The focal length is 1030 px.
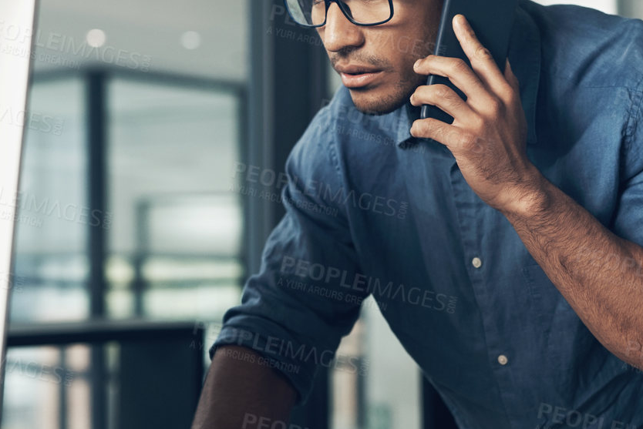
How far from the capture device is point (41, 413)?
16.5ft

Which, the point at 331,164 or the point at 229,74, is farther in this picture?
the point at 229,74

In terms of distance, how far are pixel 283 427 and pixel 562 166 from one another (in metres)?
0.52

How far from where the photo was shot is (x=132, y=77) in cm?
606

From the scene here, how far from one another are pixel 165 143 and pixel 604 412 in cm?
498

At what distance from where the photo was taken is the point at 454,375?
4.95ft

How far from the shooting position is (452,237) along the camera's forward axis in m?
1.49

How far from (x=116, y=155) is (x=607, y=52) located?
16.0 ft

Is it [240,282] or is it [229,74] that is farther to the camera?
[229,74]

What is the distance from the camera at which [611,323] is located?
1130 millimetres

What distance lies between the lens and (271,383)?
1.41 meters

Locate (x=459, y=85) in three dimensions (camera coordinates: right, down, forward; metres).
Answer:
(0.15, -0.14, 1.15)

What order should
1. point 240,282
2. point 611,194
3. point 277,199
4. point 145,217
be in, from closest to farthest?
1. point 611,194
2. point 277,199
3. point 240,282
4. point 145,217

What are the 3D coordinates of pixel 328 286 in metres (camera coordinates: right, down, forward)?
(0.01, 0.11, 1.52)

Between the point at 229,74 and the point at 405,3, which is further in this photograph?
the point at 229,74

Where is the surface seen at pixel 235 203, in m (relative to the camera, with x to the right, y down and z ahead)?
(-0.50, -0.06, 5.98)

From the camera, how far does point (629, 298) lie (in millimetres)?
1115

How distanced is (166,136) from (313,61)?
3.59 meters

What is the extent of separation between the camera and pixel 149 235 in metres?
5.93

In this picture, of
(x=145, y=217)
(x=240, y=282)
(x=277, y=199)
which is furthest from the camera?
(x=145, y=217)

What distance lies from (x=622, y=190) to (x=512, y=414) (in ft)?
1.15

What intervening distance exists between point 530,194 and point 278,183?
4.92 ft

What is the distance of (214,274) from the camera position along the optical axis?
5875 millimetres
